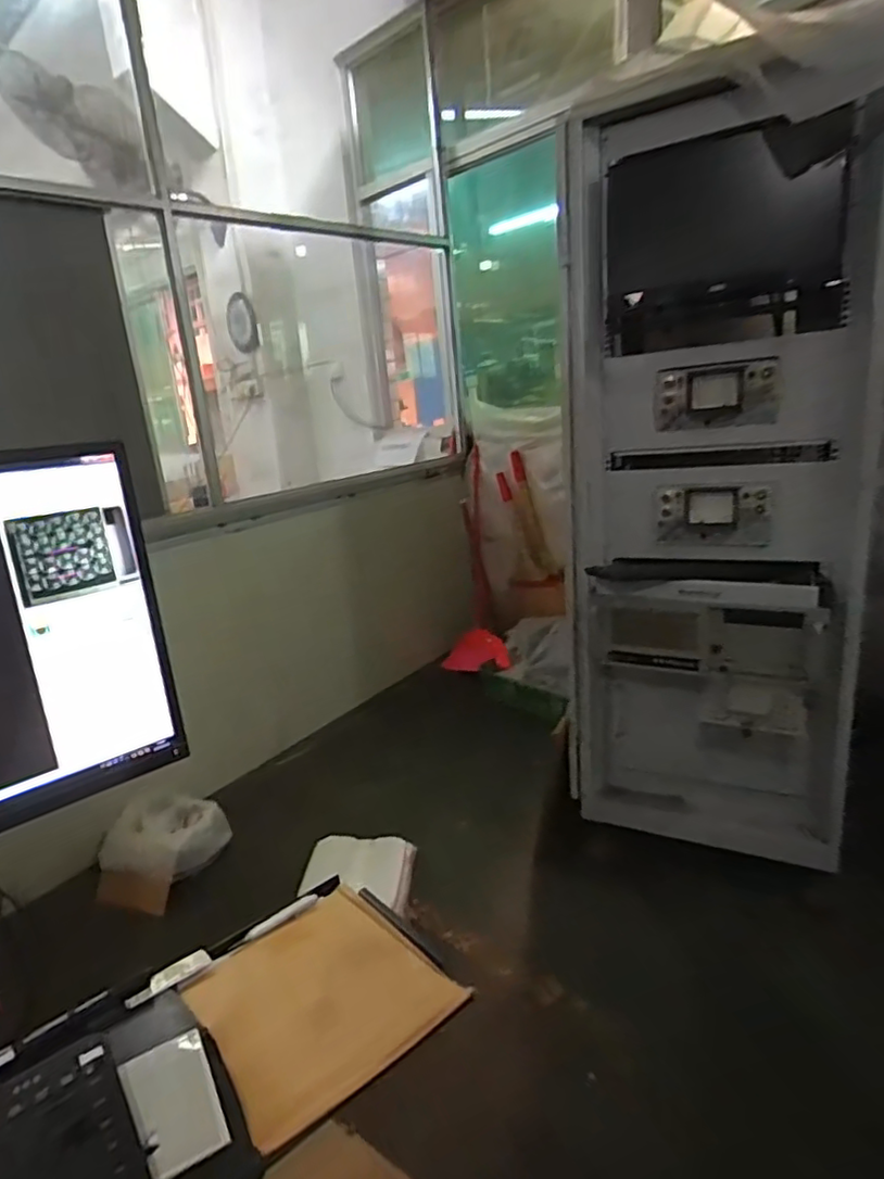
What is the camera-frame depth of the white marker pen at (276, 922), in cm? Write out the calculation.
Edges: (231, 948), (318, 895)
Physical size across the view ≈ 10.8 cm
Size in the image = √((318 - 231)² + (948 - 895)²) = 102 px
Focal length ≈ 650 px
Depth = focal length × physical size / size in the image = 650 × 10.8 / 102 = 68.8 cm
